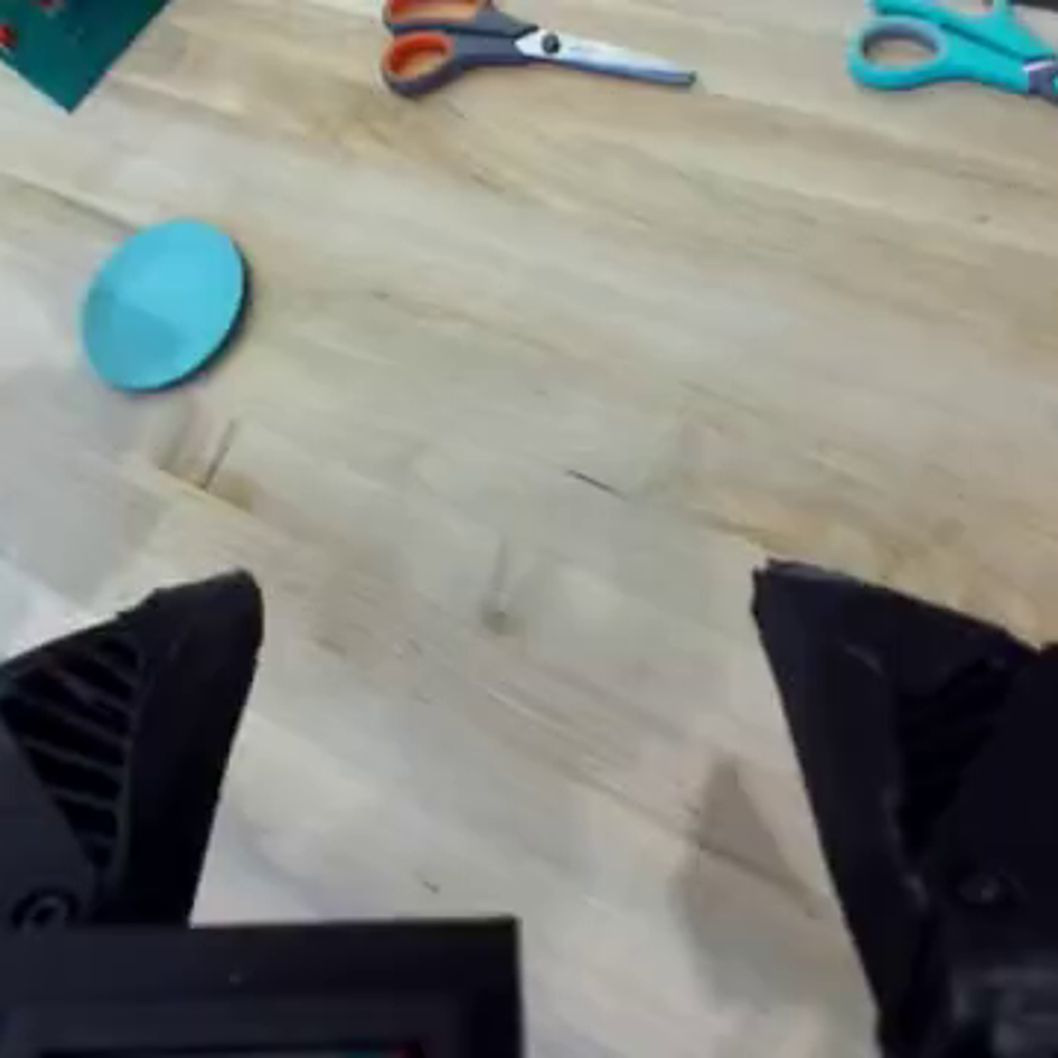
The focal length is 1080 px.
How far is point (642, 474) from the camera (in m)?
0.536
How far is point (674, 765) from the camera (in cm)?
48.9
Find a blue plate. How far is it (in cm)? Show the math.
Pixel: (166, 304)
Edges: (96, 373), (232, 238)
Apparent size = √((232 − 96)² + (373 − 238)²) = 192 px
Actual size ≈ 11.8 cm
Depth = focal length × actual size / apparent size = 1080 × 11.8 / 192 = 66.4 cm
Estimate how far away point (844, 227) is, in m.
0.543
